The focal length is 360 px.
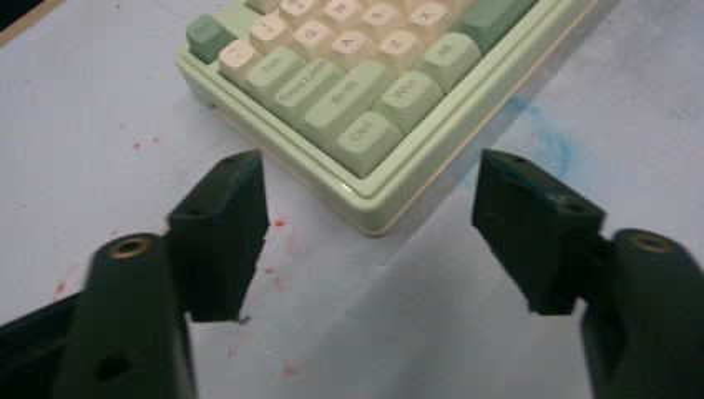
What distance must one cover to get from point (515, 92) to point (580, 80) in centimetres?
2.6

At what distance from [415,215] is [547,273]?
0.208 feet

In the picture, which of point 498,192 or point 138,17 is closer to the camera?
point 498,192

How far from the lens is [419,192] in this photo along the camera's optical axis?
0.459ft

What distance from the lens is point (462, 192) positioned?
13.9cm

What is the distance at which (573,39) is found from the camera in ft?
0.524

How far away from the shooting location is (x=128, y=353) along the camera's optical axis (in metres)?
0.051

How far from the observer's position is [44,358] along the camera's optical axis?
62mm

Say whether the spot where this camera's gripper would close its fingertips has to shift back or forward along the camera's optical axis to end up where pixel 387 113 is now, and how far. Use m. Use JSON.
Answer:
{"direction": "forward", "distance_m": 0.025}

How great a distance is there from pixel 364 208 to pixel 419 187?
0.026 metres

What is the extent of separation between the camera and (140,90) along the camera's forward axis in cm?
22.7

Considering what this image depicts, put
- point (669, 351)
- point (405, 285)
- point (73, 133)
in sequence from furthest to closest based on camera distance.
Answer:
point (73, 133), point (405, 285), point (669, 351)

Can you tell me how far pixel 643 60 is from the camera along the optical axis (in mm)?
146

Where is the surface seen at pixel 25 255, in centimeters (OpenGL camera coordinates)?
(-16.6, -2.8, -18.2)

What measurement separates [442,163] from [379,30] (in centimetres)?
6.2

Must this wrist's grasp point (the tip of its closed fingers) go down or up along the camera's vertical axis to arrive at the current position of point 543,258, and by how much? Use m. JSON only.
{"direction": "down", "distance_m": 0.018}

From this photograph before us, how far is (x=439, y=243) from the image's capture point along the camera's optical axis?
132 mm

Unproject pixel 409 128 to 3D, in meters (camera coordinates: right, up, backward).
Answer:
(0.021, 0.026, -0.132)

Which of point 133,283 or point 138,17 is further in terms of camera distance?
point 138,17

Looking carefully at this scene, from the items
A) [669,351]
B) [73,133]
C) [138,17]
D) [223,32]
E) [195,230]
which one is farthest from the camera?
[138,17]

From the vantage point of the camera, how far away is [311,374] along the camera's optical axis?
122mm

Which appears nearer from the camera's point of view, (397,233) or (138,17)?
(397,233)

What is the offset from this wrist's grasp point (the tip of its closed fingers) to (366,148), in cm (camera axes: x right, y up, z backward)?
(0.0, 1.3, -1.7)

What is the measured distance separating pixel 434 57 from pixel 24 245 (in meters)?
0.222

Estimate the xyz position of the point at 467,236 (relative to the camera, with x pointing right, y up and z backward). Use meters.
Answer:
(0.042, -0.013, -0.131)

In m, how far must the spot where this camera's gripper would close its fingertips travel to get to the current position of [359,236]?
0.039

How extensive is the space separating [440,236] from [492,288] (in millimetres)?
25
